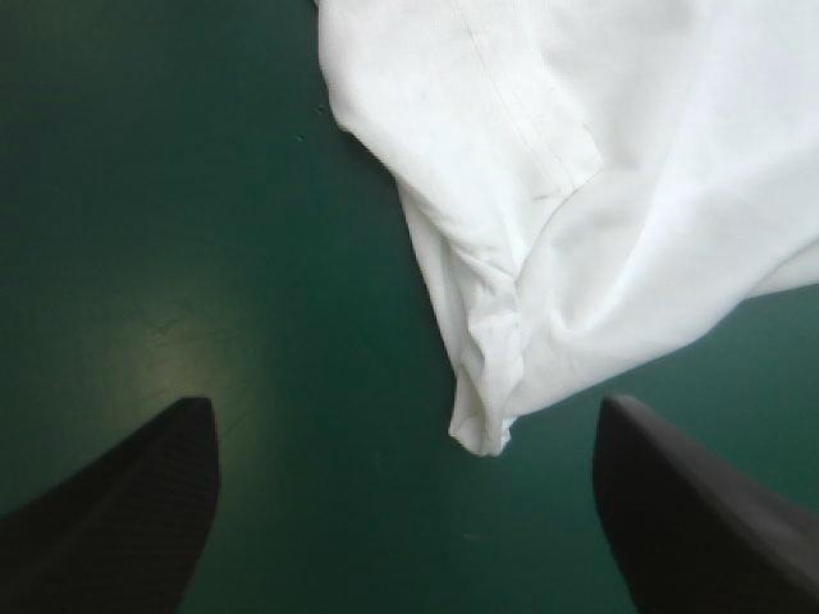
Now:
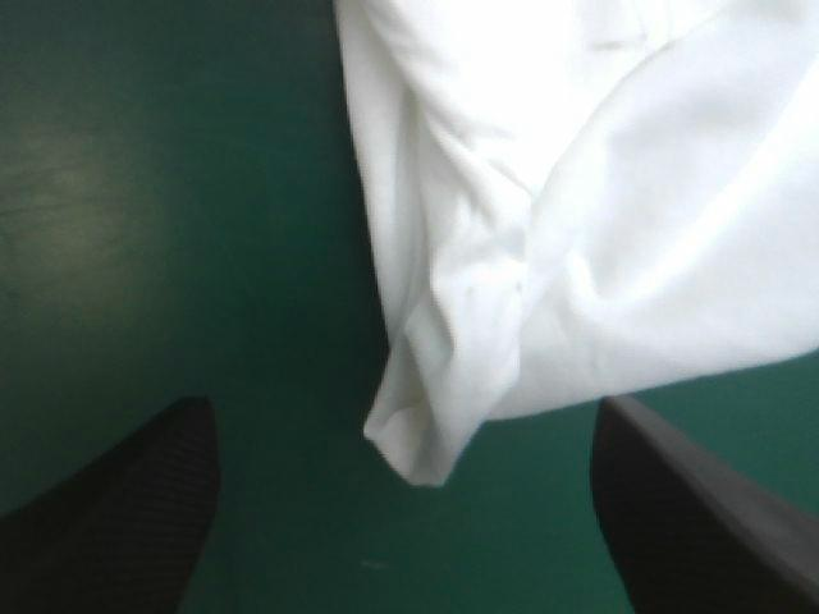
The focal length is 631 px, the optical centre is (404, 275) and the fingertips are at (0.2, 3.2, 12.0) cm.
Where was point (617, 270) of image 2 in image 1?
[575, 312]
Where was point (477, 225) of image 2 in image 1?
[488, 296]
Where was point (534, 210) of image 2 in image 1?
[517, 284]
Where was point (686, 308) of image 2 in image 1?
[618, 327]
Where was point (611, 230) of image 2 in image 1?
[567, 291]
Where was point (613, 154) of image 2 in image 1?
[558, 250]
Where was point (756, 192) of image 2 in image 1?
[646, 258]
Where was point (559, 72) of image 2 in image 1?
[518, 214]
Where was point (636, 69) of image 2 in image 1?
[559, 207]
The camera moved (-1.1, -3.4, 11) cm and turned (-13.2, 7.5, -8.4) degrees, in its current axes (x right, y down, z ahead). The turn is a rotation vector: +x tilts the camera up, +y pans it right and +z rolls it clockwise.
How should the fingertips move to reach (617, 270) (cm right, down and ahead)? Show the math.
In image 1: (575, 312)
Lens distortion: small
Corrected for the turn = (575, 312) rotated by (13.2, -7.5, 8.4) degrees = (494, 185)
Disparity in x = 494 - 617 = -123 px
Pixels from centre = 494 - 404 = 90 px
Depth = (focal length · move right - pixels from centre · move ahead) / disparity = (631 · (-1.1) - 90 · 11) / (-123) = (-694.1 - 990) / (-123) = -1684.1 / (-123) = 13.7 cm
Right of the camera = (x - centre x) · depth / focal length = (617 - 404) · 13.7 / 631 = 4.6 cm
Down from the camera = (y - centre y) · depth / focal length = (270 - 275) · 13.7 / 631 = -0.1 cm
From the fingertips = (right, down, depth) - fingertips = (4.6, -0.1, 13.7) - (0.2, 3.2, 12.0) = (4.4, -3.3, 1.7) cm
Is that point where the fingertips would close? no
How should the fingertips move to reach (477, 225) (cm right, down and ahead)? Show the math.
In image 1: (488, 296)
Lens distortion: small
Corrected for the turn = (488, 296) rotated by (13.2, -7.5, 8.4) degrees = (412, 156)
Disparity in y = 156 - 225 = -69 px
Pixels from centre = 156 - 275 = -119 px
Depth = (focal length · move down - pixels from centre · move ahead) / disparity = (631 · (-3.4) - (-119) · 11) / (-69) = (-2145.4 - (-1309)) / (-69) = -836.4 / (-69) = 12.1 cm
Right of the camera = (x - centre x) · depth / focal length = (477 - 404) · 12.1 / 631 = 1.4 cm
Down from the camera = (y - centre y) · depth / focal length = (225 - 275) · 12.1 / 631 = -1.0 cm
From the fingertips = (right, down, depth) - fingertips = (1.4, -1.0, 12.1) - (0.2, 3.2, 12.0) = (1.2, -4.2, 0.1) cm
Is that point where the fingertips would close? no
